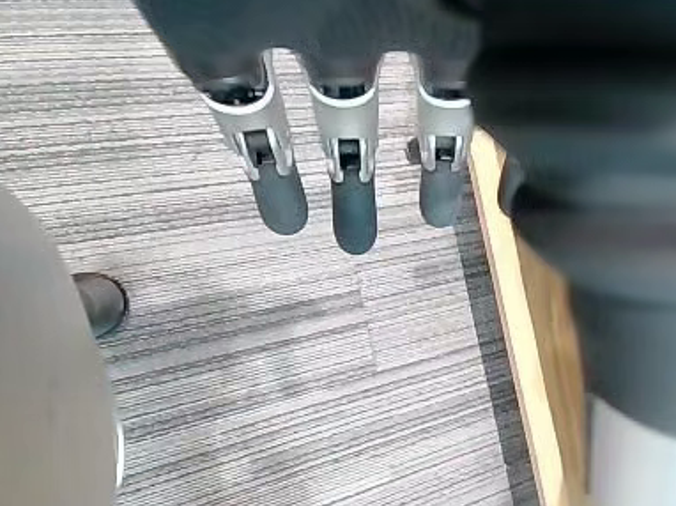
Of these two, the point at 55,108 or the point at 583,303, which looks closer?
the point at 583,303

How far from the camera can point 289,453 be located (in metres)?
0.55

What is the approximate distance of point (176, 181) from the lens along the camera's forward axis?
0.55 m

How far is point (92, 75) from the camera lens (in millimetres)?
544

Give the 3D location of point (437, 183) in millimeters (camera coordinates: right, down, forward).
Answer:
(33, -22, 172)

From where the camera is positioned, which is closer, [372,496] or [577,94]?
[577,94]

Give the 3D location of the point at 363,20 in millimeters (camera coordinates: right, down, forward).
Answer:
(4, -33, 80)

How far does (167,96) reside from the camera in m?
0.56

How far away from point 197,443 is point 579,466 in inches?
15.55

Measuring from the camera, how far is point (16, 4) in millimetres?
536

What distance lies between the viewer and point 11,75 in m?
0.53

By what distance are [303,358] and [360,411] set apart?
8.8cm

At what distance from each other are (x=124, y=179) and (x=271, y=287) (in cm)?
17.0

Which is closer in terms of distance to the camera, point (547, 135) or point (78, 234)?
point (547, 135)

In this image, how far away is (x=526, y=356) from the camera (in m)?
0.53

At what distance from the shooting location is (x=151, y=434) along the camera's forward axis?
514mm

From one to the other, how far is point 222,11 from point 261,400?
50.2cm

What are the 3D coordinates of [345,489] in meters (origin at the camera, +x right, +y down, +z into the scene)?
(0.010, 0.259, 0.558)

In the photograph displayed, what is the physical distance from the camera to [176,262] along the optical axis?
0.54 m

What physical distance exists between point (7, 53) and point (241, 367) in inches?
13.80
